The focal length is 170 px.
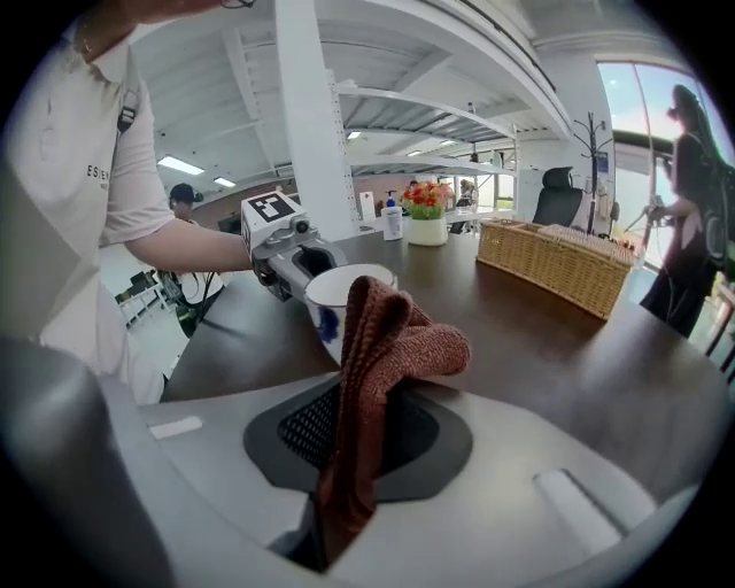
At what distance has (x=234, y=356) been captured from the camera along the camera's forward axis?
0.201 meters

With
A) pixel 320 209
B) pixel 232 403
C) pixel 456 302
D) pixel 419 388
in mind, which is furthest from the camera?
pixel 320 209

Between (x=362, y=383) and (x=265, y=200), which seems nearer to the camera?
(x=362, y=383)

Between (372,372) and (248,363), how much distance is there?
199mm

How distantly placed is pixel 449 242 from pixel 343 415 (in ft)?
1.865

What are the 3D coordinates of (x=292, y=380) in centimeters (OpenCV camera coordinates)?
(-8.0, 10.1, 16.6)

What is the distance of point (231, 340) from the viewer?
233mm

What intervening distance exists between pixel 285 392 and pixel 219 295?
0.494 metres

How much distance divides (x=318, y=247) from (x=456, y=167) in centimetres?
145.2

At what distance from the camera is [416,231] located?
1.711 feet

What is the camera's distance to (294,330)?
0.796 ft

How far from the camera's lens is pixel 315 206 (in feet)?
2.593

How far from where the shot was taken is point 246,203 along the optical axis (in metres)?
0.194

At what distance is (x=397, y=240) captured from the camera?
0.613 meters

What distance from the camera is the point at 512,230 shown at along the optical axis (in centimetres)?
27.1

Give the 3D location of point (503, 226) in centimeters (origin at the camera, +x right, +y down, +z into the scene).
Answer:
(28.0, -12.4, 28.7)

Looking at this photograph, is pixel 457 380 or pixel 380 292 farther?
pixel 457 380

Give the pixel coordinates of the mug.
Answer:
(340, 300)

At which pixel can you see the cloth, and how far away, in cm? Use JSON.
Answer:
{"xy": [378, 357], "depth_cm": 8.2}
